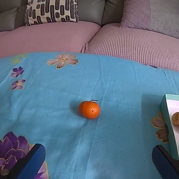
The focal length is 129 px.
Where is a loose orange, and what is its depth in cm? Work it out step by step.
Pixel: (89, 109)
Endpoints: (78, 111), (100, 108)
Span in pixels = sqrt((100 - 78)^2 + (111 - 108)^2) = 22 px
Real span ≈ 3.6 cm
Depth = focal length * real span / span in pixels = 129 * 3.6 / 22 = 21.1 cm
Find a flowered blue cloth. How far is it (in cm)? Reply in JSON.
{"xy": [53, 89], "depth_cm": 25.9}
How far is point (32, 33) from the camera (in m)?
0.528
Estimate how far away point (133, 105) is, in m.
0.243
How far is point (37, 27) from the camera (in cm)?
59.4
